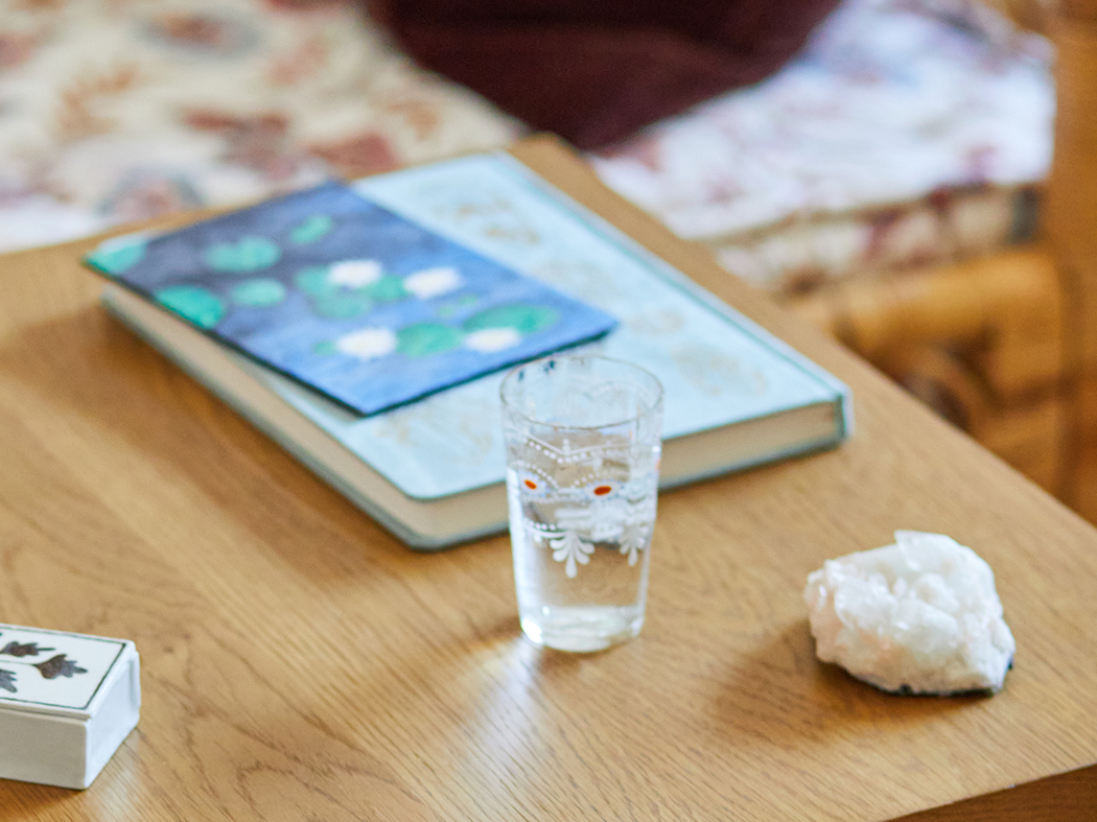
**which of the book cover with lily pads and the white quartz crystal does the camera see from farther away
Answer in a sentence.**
Of the book cover with lily pads and the white quartz crystal, the one with the larger depth is the book cover with lily pads.

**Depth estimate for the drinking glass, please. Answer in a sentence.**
The camera is separated from the drinking glass by 1.51 m.

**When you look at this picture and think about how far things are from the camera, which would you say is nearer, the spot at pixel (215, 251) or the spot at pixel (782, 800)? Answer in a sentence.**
Of the spot at pixel (782, 800) and the spot at pixel (215, 251), the one nearer the lens is the spot at pixel (782, 800).

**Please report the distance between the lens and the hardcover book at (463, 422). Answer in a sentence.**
Measured from the camera, the hardcover book at (463, 422) is 1.65 m away.

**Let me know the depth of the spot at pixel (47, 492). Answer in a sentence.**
The camera sees the spot at pixel (47, 492) at a depth of 1.66 m.

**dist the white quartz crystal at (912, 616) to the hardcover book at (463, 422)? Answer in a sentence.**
The distance separating the white quartz crystal at (912, 616) and the hardcover book at (463, 422) is roughly 0.24 m.

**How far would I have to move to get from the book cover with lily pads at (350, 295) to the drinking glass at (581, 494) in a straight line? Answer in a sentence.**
Going straight from the book cover with lily pads at (350, 295) to the drinking glass at (581, 494) covers 0.27 m.

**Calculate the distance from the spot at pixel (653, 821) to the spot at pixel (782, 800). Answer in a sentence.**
The vector from the spot at pixel (653, 821) to the spot at pixel (782, 800) has a length of 0.05 m.

